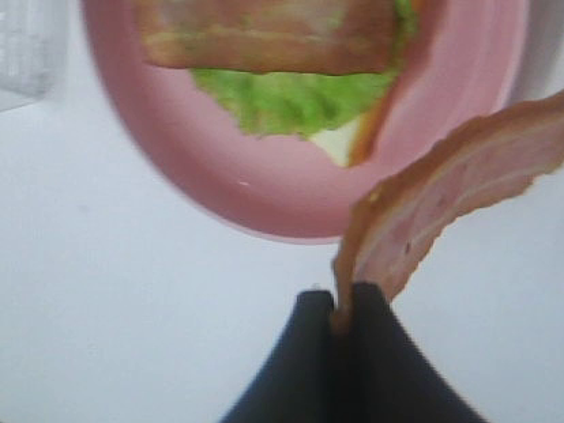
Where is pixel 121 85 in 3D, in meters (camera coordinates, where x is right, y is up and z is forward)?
(-0.075, 0.060, 0.323)

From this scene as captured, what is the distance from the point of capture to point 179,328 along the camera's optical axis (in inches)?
15.05

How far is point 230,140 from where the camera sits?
326 millimetres

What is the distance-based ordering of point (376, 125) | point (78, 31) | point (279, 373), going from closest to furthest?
point (279, 373)
point (376, 125)
point (78, 31)

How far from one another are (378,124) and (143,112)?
0.12m

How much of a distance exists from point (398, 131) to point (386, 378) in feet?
0.69

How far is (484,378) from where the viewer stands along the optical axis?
30.2 centimetres

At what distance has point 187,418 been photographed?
0.40m

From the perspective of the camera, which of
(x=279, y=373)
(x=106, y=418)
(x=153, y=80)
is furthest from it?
(x=106, y=418)

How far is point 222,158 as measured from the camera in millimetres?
327

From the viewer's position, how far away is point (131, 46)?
326mm

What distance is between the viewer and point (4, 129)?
16.06 inches

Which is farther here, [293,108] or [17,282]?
[17,282]

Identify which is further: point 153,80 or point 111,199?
point 111,199

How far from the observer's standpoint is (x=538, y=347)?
0.29m

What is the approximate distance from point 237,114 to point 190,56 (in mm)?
34

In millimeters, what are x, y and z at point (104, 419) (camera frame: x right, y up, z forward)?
(-105, -124, 429)

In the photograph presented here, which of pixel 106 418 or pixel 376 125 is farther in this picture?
pixel 106 418

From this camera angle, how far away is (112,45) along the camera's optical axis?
32.2cm

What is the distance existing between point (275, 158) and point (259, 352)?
0.350ft

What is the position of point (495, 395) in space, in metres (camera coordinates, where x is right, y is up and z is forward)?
(0.093, -0.080, 0.301)

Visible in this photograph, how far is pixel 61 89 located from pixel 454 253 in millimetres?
229

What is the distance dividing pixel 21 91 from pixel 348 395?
338 mm
